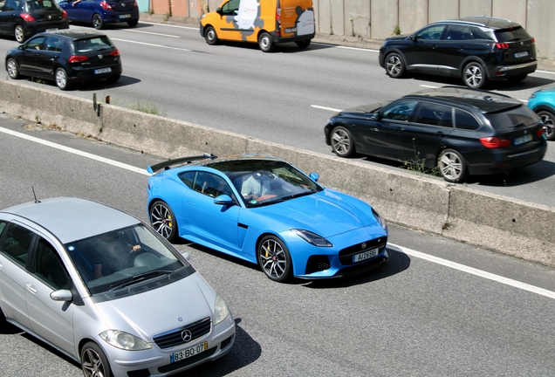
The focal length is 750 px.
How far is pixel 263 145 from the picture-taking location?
13172mm

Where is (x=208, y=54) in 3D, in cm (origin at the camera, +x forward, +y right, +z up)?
(2730, -253, 489)

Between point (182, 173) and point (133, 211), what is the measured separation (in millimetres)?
1669

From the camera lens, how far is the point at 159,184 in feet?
35.7

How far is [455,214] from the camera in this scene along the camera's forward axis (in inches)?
424

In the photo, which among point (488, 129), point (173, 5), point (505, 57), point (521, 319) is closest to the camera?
point (521, 319)

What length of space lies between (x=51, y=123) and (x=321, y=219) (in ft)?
34.3

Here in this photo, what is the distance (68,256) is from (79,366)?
1.09m

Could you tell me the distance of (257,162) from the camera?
10648 millimetres

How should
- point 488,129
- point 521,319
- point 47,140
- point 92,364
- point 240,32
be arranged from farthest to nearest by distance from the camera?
1. point 240,32
2. point 47,140
3. point 488,129
4. point 521,319
5. point 92,364

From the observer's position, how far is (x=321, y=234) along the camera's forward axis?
9055mm

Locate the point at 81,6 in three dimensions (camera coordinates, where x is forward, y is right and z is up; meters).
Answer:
(33.78, -8.85, 8.21)

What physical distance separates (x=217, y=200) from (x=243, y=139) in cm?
389

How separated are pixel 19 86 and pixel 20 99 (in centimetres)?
30

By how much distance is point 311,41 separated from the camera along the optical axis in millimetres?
29750

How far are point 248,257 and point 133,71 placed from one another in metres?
15.9

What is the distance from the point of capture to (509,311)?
27.6 feet

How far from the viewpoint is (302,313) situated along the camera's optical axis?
841cm

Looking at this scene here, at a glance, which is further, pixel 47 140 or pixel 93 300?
pixel 47 140

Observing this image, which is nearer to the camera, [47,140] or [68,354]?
[68,354]

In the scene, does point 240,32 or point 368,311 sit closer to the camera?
point 368,311

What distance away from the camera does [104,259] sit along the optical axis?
732 centimetres

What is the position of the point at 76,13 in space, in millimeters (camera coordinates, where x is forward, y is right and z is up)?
(34125, -9174, 7980)
